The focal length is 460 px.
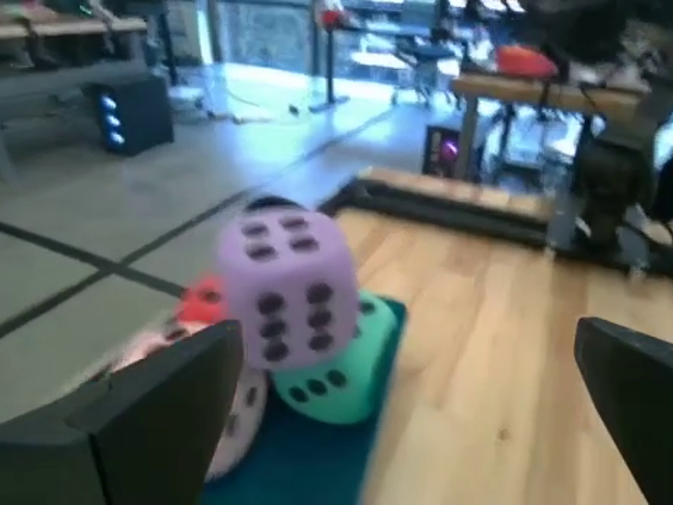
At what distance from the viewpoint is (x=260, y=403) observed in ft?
1.123

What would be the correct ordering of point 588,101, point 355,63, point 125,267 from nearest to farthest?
point 588,101 < point 125,267 < point 355,63

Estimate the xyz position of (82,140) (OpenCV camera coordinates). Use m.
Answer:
(-1.977, -0.869, 3.707)

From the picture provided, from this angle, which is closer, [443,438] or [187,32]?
[443,438]

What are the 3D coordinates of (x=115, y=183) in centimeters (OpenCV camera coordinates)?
(-140.3, -44.2, 302.0)

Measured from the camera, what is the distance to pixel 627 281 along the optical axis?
20.97 inches

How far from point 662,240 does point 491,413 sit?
40.3 centimetres

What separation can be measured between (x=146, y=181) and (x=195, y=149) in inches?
26.68

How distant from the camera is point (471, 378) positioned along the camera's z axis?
0.401 m

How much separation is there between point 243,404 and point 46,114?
391.2 cm

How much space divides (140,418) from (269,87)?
5.380m

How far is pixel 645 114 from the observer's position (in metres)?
0.512

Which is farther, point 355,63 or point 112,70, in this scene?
point 355,63

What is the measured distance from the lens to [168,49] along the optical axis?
442.1 centimetres

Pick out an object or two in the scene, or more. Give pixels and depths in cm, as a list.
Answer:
- turquoise die [337,378]: 32.4 cm
- purple die [285,286]: 26.3 cm
- pink die [243,422]: 32.1 cm

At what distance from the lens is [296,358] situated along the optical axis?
0.293 metres

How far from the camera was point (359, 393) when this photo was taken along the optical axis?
32.4cm

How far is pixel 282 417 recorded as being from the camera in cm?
36.4
